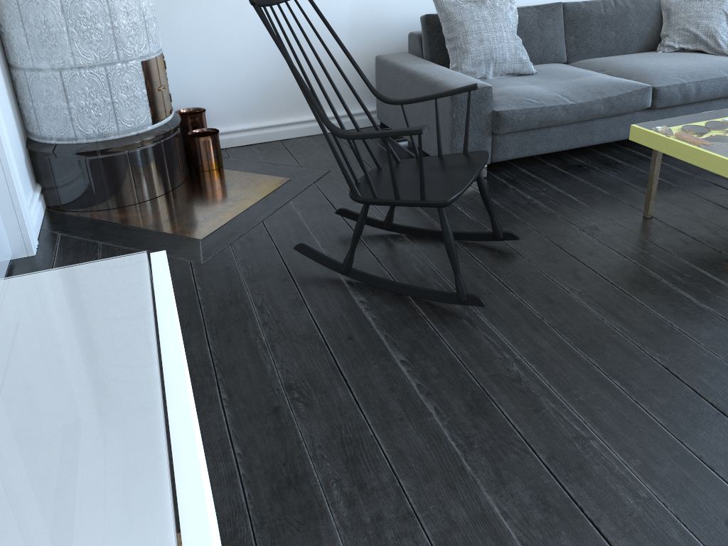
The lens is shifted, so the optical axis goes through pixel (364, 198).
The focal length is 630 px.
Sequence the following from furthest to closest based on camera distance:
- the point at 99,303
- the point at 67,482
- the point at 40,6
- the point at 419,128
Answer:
1. the point at 99,303
2. the point at 67,482
3. the point at 40,6
4. the point at 419,128

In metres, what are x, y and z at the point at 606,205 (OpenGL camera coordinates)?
(1.10, -0.03, -2.82)

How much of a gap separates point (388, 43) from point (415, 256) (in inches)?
75.4

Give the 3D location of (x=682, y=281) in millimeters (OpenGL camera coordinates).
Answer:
(1127, -293, -2212)

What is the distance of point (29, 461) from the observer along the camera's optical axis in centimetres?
836

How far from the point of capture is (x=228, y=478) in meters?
1.50

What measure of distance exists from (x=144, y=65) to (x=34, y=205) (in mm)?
813

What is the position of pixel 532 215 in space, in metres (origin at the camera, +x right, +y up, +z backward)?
(0.74, -0.07, -2.76)

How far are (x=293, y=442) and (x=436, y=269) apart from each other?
960 mm

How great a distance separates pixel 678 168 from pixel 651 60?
88cm

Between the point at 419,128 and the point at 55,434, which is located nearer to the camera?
the point at 419,128

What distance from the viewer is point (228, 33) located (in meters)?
3.60

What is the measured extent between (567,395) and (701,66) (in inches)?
103

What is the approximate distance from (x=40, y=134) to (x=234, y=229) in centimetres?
105

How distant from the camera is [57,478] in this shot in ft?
27.4

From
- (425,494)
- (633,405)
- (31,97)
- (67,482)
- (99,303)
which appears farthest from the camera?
(99,303)

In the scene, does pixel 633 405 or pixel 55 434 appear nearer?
pixel 633 405

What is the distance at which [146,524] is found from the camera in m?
8.30

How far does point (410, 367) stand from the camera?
6.06 feet

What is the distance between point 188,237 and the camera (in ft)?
8.87

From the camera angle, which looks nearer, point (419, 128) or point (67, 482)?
point (419, 128)

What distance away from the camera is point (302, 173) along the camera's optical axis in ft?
11.0

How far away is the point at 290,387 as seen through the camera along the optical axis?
179 centimetres
